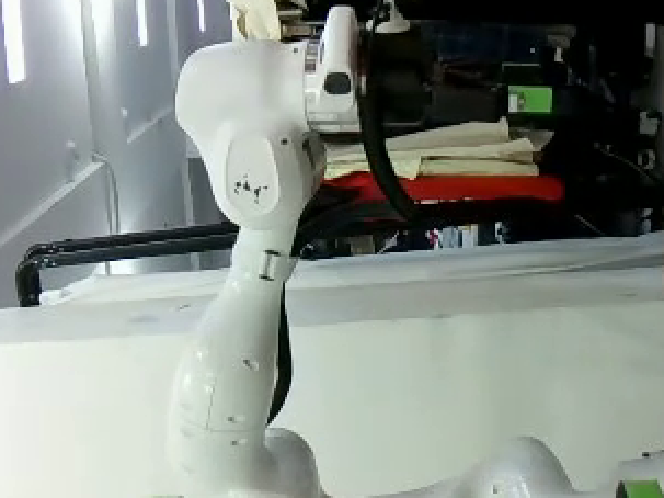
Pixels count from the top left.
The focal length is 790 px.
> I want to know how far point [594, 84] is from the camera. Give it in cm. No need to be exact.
290 cm
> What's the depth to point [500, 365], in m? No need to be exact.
1.93 m
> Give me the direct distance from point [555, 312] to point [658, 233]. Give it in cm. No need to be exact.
77 cm
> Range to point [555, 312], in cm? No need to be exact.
194 cm
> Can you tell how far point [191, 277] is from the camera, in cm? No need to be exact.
229 cm
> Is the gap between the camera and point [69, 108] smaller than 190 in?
yep
